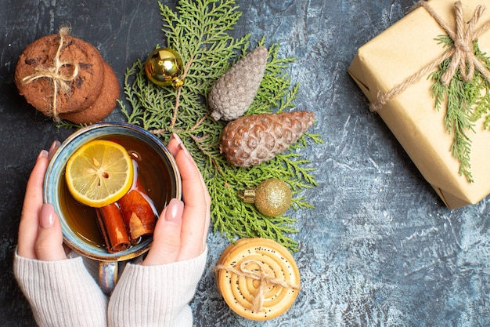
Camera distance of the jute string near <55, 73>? About 20 inches
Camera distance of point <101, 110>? About 22 inches
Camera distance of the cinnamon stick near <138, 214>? About 20 inches
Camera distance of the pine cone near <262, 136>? About 21 inches
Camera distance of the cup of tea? About 21 inches
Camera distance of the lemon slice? About 20 inches
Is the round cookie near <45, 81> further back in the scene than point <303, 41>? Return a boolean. False
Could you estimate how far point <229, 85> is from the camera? About 21 inches
